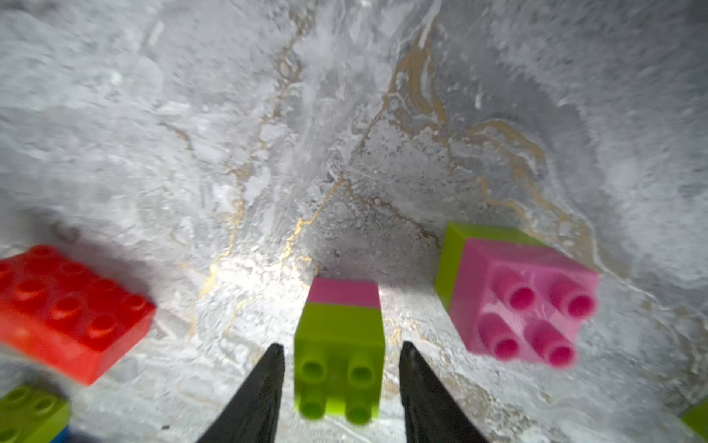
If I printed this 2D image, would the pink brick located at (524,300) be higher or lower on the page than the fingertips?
higher

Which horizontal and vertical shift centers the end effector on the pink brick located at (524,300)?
right by 0.055 meters, then up by 0.033 meters

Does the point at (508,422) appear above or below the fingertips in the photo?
below

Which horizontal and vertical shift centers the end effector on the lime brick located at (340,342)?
left by 0.001 meters, then up by 0.017 meters

